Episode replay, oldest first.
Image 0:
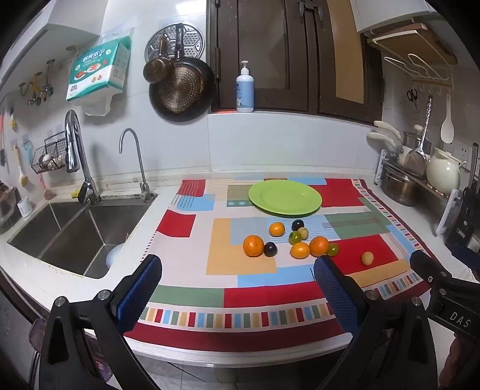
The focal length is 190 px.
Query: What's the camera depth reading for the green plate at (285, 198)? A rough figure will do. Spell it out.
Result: Fifty-five centimetres.
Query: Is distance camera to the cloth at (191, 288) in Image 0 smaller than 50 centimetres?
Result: Yes.
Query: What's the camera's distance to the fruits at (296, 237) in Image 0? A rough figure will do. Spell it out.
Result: Thirty-six centimetres.
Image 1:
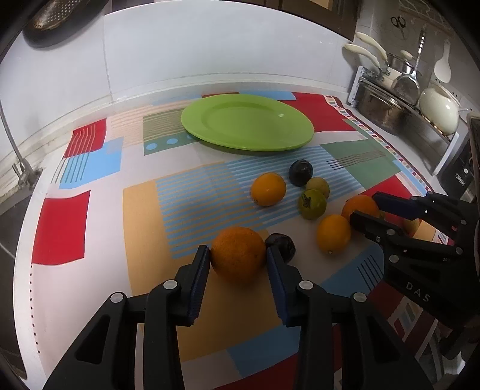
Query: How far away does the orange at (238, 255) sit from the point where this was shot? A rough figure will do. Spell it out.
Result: Ten centimetres.
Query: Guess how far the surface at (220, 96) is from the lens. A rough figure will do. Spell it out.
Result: Thirty-three centimetres.
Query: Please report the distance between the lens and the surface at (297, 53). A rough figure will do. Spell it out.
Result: Thirty-four centimetres.
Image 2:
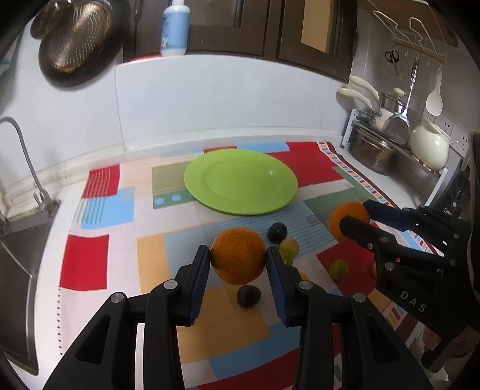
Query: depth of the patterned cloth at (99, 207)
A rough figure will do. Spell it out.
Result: Twenty-seven centimetres.
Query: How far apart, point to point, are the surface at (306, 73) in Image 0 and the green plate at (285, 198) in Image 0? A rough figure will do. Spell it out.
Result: Forty-eight centimetres.
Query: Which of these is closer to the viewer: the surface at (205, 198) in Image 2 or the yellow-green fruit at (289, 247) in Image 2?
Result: The yellow-green fruit at (289, 247) in Image 2.
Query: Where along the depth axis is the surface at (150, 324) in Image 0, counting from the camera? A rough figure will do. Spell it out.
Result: Twenty-one centimetres.
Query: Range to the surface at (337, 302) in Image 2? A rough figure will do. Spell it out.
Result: Seven centimetres.
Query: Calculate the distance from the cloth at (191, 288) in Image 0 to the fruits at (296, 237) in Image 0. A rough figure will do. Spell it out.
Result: Twenty-two centimetres.
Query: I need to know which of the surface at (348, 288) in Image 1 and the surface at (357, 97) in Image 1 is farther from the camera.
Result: The surface at (357, 97) in Image 1.
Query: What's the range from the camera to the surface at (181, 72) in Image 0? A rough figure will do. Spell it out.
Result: Forty-four centimetres.
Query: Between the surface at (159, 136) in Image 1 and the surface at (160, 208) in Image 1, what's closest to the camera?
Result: The surface at (160, 208) in Image 1.
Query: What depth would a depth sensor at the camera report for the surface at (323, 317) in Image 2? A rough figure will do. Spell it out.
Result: Five centimetres.
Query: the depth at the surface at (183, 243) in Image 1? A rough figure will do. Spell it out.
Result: Fifteen centimetres.
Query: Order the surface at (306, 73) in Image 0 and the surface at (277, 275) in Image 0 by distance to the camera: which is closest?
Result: The surface at (277, 275) in Image 0.
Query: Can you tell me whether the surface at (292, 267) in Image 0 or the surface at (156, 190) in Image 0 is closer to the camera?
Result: The surface at (292, 267) in Image 0.
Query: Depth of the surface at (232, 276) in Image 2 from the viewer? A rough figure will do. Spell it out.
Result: Ten centimetres.
